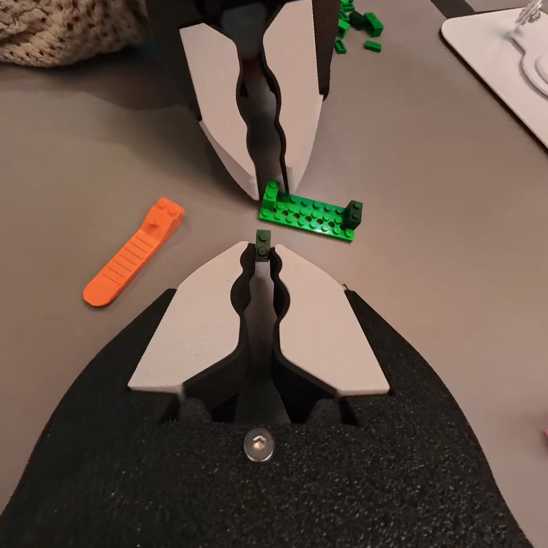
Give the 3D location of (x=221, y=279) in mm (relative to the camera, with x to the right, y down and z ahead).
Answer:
(-21, 2, 98)

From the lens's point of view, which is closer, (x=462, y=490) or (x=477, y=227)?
(x=462, y=490)

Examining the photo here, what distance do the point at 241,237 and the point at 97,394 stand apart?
0.390 feet

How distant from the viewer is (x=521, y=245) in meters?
0.198

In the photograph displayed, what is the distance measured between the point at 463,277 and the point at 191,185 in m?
0.194

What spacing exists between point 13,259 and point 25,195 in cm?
4.3

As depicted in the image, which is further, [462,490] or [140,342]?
[140,342]

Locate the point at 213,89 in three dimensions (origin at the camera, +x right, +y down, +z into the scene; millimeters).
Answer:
(-33, -99, 133)

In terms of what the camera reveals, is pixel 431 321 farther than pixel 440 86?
No

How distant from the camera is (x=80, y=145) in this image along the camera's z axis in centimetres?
16.7

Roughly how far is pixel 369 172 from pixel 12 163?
0.244m

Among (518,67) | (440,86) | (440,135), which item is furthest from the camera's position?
(518,67)

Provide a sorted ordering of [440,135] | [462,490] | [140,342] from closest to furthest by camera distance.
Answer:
1. [462,490]
2. [140,342]
3. [440,135]

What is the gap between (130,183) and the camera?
164mm

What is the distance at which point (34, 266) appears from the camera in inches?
5.43

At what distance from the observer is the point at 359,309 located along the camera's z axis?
8.9 cm

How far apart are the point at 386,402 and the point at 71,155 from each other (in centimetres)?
22.0

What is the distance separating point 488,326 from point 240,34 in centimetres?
23.4

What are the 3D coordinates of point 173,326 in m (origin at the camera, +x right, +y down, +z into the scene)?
(-0.031, 0.016, 0.078)

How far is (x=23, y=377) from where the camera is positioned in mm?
122

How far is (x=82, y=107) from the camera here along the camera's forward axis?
6.95 inches

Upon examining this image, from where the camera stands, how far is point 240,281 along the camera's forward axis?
9.8cm

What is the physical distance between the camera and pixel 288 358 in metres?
0.071
